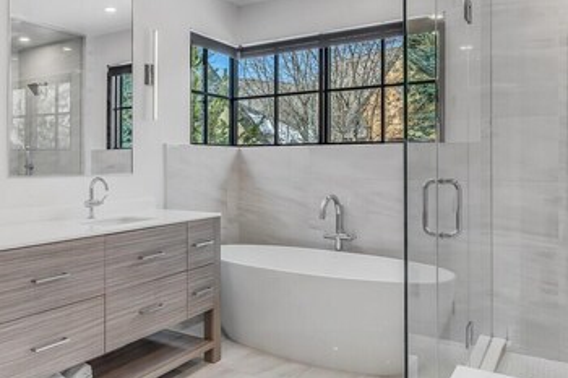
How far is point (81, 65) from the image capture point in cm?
277

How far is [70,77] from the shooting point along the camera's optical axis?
106 inches

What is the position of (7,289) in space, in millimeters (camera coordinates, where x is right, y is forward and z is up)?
(-1024, 1724, -376)

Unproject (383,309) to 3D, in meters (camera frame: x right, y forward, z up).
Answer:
(0.50, 2.82, -0.63)

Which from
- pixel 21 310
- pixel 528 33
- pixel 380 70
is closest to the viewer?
pixel 21 310

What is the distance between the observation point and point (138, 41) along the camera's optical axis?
3.15 meters

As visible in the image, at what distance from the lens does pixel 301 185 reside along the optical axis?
13.0ft

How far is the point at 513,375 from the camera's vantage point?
209cm

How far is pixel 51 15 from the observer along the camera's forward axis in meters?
2.56

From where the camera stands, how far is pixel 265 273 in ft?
10.1

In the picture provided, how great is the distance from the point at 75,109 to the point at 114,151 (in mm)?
389

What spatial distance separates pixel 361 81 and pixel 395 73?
0.26 m

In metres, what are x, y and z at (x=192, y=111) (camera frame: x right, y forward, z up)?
(-0.72, 3.79, 0.61)

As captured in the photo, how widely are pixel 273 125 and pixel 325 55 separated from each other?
0.72m

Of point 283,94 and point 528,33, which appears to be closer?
point 528,33

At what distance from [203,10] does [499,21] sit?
211 centimetres

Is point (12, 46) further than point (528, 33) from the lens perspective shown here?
No

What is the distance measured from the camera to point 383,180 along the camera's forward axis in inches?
147

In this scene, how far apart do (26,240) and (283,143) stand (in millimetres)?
2766

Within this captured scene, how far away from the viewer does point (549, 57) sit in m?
2.79

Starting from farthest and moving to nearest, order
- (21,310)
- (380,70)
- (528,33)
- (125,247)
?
(380,70)
(528,33)
(125,247)
(21,310)

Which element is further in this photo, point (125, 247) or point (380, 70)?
point (380, 70)

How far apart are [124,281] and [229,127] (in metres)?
2.37
